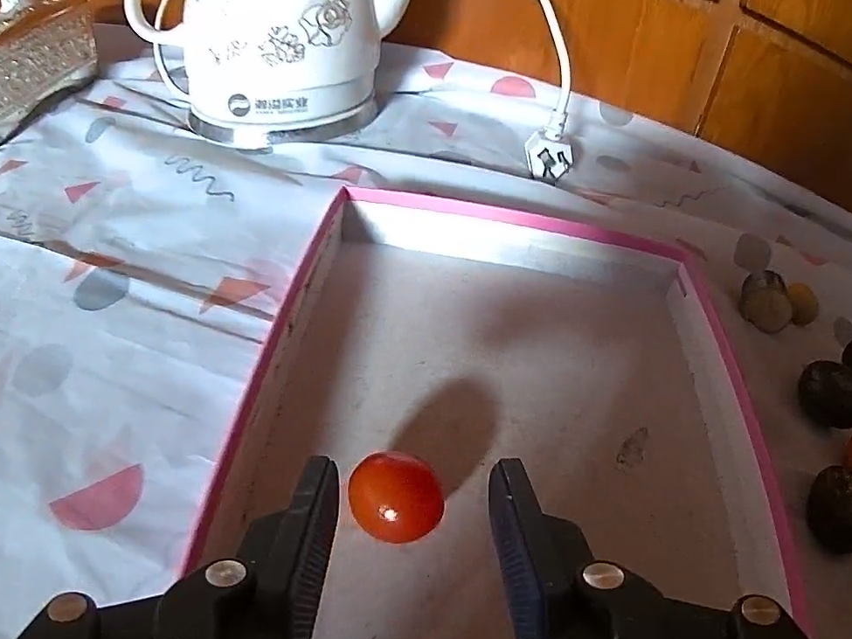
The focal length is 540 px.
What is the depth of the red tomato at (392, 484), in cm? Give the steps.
Actual span ≈ 2.8 cm
Edge pixels: (386, 450), (404, 544)
Apparent span = √((404 − 386)² + (544 − 450)²) = 96 px
Distance from the camera = focal length × actual span / apparent span = 540 × 2.8 / 96 = 15.8 cm
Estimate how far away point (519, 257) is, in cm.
27.3
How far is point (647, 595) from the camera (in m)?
0.07
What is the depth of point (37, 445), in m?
0.17
